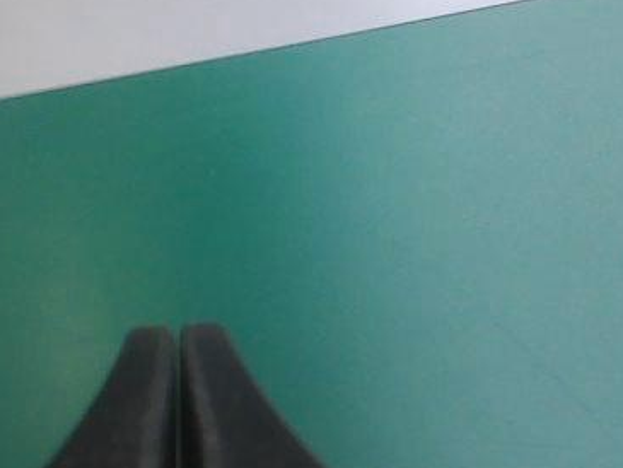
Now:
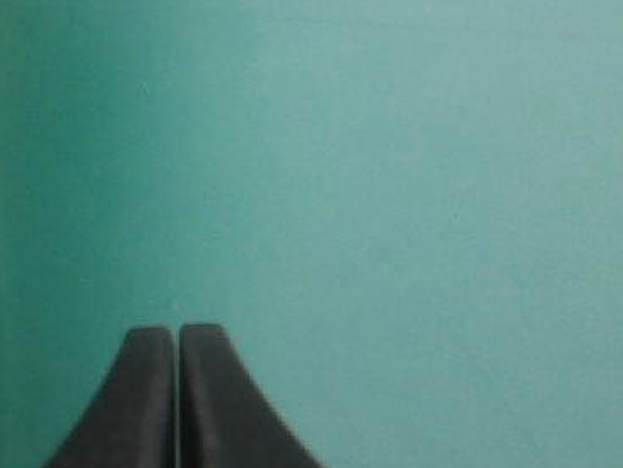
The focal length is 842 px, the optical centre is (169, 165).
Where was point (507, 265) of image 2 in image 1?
[537, 249]
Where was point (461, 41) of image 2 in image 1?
[475, 69]
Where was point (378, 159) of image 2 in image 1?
[409, 183]
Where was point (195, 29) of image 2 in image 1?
[243, 113]
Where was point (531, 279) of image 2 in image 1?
[561, 256]
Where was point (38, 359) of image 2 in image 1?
hidden
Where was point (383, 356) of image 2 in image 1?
[431, 344]
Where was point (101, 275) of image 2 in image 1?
[188, 319]
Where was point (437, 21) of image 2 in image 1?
[451, 57]
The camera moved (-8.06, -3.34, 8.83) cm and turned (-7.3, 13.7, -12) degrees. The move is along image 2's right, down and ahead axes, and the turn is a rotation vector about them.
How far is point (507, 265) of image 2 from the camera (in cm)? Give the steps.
Match in image 1: (537, 249)
Lens distortion: small
With the camera's turn undone = (537, 249) rotated by (7.3, -13.7, 12) degrees = (303, 189)
Disparity in x = 303 − 507 = -204 px
Pixels from centre = 303 − 169 = 134 px
Depth = (focal length × move right − pixels from centre × move ahead) / disparity = (842 × (-8.06) − 134 × 8.83) / (-204) = (-6786.52 − 1183.22) / (-204) = -7969.74 / (-204) = 39.1 cm
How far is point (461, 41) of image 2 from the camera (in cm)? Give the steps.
Match in image 1: (475, 69)
Lens distortion: small
With the camera's turn undone = (475, 69) rotated by (7.3, -13.7, 12) degrees = (289, 11)
Disparity in x = 289 − 461 = -172 px
Pixels from centre = 289 − 169 = 120 px
Depth = (focal length × move right − pixels from centre × move ahead) / disparity = (842 × (-8.06) − 120 × 8.83) / (-172) = (-6786.52 − 1059.6) / (-172) = -7846.12 / (-172) = 45.6 cm
